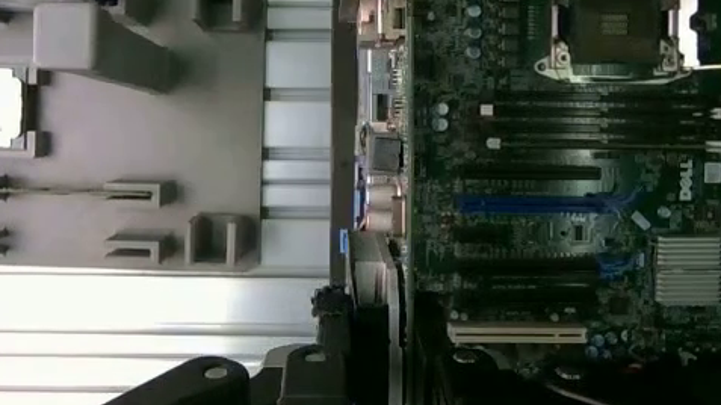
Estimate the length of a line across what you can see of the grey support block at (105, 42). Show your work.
Real span ≈ 2.9 cm
Edge pixels: (98, 79), (111, 17)
Apparent span = √((111 - 98)² + (79 - 17)²) = 63 px
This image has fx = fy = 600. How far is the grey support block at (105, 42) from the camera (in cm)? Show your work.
Depth = focal length × real span / apparent span = 600 × 2.9 / 63 = 27.6 cm
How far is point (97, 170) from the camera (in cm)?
39.2
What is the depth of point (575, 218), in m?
0.381
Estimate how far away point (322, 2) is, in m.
0.397
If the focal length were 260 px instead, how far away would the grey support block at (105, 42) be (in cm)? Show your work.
Depth = focal length × real span / apparent span = 260 × 2.9 / 63 = 12.0 cm
